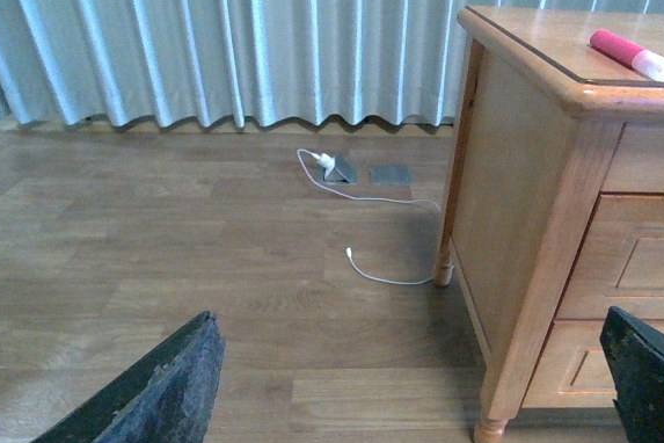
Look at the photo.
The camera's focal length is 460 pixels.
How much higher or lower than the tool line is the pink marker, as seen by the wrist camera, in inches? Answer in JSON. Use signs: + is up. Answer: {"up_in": 0.5}
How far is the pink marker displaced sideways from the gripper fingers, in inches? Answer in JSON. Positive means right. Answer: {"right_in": 8.3}
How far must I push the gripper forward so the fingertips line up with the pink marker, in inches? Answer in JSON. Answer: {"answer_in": 12.4}
